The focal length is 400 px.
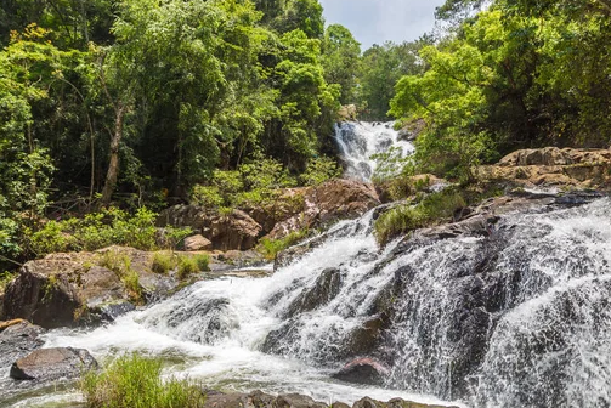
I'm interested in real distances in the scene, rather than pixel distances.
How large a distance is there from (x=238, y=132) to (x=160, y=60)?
188 inches

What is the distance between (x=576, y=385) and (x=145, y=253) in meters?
11.2

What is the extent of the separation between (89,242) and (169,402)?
1045cm

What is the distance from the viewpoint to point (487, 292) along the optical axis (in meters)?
5.86

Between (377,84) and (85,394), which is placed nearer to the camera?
(85,394)

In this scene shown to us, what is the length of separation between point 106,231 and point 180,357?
25.2ft

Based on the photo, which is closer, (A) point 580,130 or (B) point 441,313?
(B) point 441,313

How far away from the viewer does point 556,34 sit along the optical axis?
1497 cm

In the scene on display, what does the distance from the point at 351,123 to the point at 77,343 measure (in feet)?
79.6

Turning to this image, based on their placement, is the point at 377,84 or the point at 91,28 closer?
the point at 91,28

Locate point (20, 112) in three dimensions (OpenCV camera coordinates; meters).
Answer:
(-9.78, -3.14, 13.65)

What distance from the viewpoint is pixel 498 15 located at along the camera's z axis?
1832cm

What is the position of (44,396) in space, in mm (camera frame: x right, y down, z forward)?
(-3420, 2521, 5212)

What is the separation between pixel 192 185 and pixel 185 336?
11.0 metres

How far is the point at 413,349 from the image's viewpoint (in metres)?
5.76

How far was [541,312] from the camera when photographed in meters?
5.13

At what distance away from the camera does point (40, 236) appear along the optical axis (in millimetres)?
12243

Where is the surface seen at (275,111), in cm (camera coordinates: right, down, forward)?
(-165, -501, 2173)

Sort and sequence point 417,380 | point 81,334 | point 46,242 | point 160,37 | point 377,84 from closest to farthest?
1. point 417,380
2. point 81,334
3. point 46,242
4. point 160,37
5. point 377,84

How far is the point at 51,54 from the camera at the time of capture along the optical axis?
16546 mm

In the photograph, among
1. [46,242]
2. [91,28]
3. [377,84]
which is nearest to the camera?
[46,242]

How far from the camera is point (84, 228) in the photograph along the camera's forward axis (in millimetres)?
13149

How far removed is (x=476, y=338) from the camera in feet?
17.7
